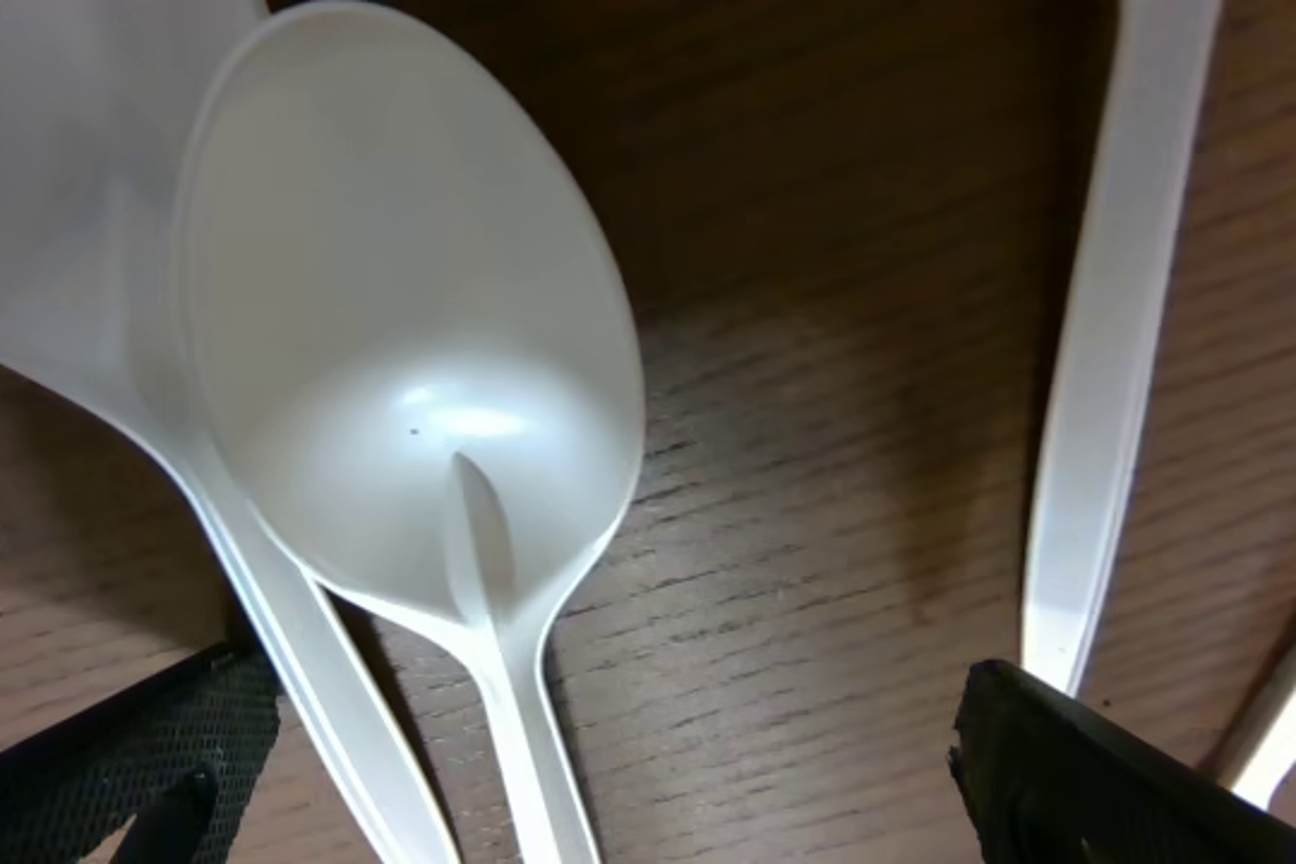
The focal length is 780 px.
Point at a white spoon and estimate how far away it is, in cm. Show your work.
Pixel: (411, 325)
Edges: (287, 547), (625, 303)
Size in the image = √((625 - 287)² + (547 - 303)²) = 417 px
Actual size ≈ 4.1 cm
Depth = focal length × actual size / size in the image = 780 × 4.1 / 417 = 7.7 cm
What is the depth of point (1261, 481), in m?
0.10
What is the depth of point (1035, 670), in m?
0.11
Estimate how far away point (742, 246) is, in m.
0.07
